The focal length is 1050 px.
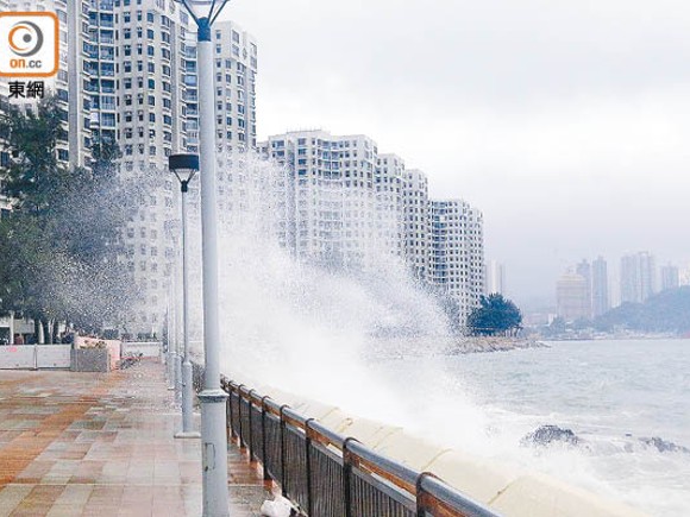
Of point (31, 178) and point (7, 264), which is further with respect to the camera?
point (31, 178)

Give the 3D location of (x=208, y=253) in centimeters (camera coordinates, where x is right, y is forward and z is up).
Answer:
(-109, 836, 4)

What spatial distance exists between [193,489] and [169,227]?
617 inches

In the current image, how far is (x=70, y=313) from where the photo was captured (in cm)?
6499

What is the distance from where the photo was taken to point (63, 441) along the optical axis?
53.0 ft

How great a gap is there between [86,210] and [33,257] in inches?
416

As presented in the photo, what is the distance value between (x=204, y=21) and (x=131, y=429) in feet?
37.4

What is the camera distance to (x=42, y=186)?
214 feet

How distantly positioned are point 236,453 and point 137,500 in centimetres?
403

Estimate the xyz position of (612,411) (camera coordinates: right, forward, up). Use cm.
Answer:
(1599, 6272, -919)

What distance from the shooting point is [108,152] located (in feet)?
243

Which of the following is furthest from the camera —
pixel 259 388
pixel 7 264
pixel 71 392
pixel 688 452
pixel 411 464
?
pixel 7 264

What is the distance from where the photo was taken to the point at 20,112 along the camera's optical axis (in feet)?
229

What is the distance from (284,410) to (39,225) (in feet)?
181

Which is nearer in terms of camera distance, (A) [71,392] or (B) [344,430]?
(B) [344,430]

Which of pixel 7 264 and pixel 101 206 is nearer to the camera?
pixel 7 264

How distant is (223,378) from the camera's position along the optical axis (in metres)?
18.5

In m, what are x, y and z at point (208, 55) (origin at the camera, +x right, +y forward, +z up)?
(-1.12, 8.57, 1.67)

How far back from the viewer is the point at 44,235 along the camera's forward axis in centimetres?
6071

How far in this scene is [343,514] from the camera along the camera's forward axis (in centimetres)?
731

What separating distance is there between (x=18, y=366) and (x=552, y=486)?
45.6 metres

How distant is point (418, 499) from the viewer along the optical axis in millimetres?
5275

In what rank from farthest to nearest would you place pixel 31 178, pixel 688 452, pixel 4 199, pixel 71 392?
pixel 4 199 → pixel 31 178 → pixel 688 452 → pixel 71 392
